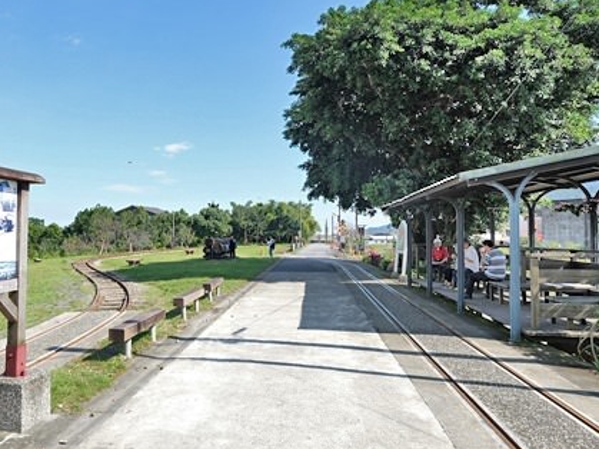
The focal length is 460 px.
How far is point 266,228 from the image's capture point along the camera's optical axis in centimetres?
7701

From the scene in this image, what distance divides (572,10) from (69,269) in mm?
24043

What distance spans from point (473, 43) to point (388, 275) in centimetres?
970

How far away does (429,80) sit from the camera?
14.7m

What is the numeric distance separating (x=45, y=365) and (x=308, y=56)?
13.8 metres

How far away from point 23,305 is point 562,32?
18385 millimetres

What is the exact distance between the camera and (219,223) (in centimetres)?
6538

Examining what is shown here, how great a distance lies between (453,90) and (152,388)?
13.6m

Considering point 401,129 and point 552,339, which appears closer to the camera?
point 552,339

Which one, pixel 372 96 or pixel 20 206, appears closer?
pixel 20 206

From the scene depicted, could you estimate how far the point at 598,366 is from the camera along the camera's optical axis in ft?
20.6

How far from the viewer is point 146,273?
19072 millimetres

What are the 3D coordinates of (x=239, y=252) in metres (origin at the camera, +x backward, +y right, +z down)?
(-44.19, -5.97, 2.69)

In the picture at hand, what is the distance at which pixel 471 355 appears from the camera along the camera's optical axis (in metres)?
6.69

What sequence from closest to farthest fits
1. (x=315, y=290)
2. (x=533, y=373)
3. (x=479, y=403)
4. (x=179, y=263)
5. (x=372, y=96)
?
(x=479, y=403) < (x=533, y=373) < (x=315, y=290) < (x=372, y=96) < (x=179, y=263)

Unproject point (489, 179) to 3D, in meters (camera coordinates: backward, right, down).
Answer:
(-8.17, 3.16, -0.77)

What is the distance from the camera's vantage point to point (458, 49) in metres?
14.3

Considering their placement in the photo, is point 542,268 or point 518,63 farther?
point 518,63

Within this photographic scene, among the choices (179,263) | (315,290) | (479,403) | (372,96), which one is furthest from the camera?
(179,263)

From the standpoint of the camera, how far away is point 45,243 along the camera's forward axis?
38.7 meters

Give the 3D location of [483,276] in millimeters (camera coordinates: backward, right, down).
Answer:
(-11077, 4145, 1183)

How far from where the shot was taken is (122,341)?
561 centimetres

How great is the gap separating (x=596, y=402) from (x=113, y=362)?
17.6 feet
